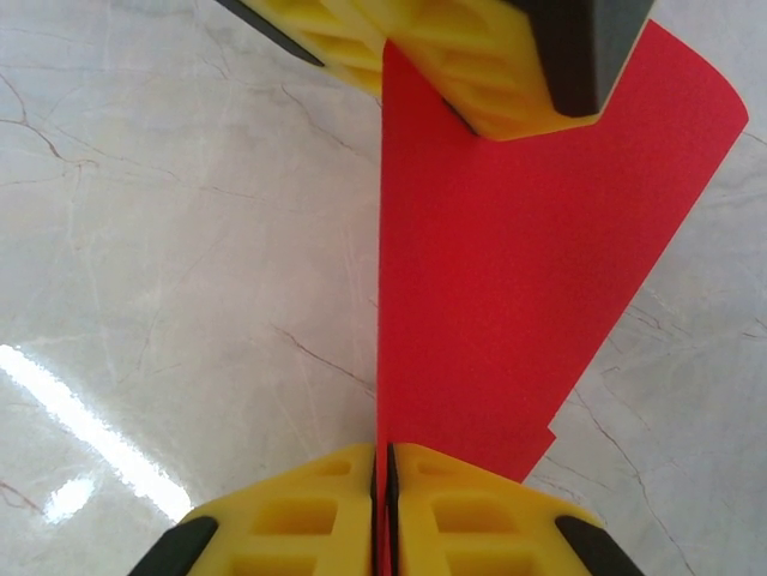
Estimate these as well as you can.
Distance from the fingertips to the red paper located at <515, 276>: 5.3 centimeters.
